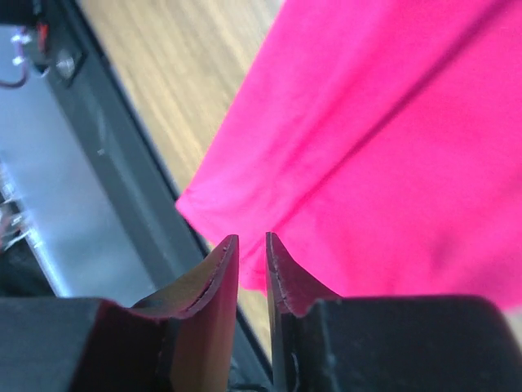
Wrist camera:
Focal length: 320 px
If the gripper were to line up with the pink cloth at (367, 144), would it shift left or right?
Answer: Right.
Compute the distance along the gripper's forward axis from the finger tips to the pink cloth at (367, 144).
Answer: 3.0 inches.
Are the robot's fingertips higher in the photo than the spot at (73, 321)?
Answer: Yes.
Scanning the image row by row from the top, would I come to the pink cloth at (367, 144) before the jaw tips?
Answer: Yes.
